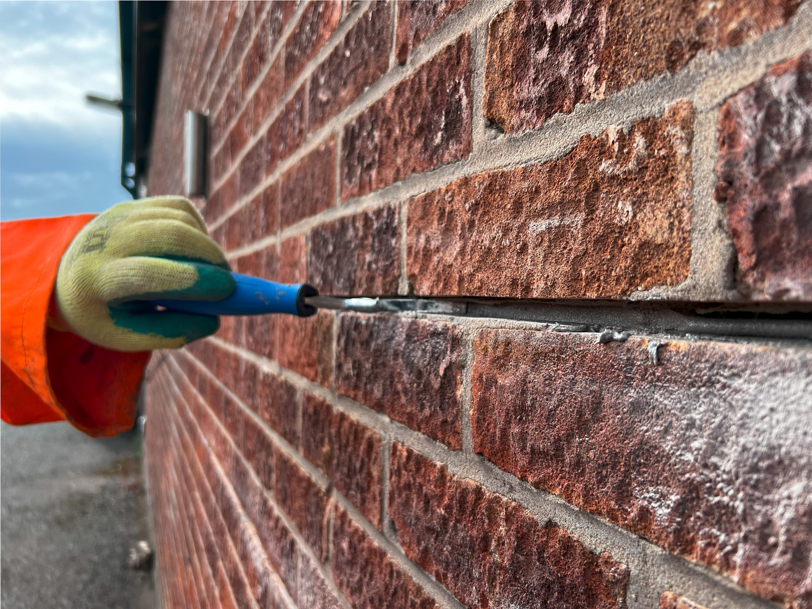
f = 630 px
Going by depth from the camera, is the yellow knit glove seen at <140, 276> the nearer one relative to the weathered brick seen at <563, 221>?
no
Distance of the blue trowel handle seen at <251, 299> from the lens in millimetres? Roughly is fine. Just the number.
442
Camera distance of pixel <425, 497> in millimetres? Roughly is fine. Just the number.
354
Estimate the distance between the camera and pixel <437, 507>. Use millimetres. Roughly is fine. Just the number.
342
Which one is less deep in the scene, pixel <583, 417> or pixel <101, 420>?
pixel <583, 417>
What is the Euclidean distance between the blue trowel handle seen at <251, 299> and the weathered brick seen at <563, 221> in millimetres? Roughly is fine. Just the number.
247
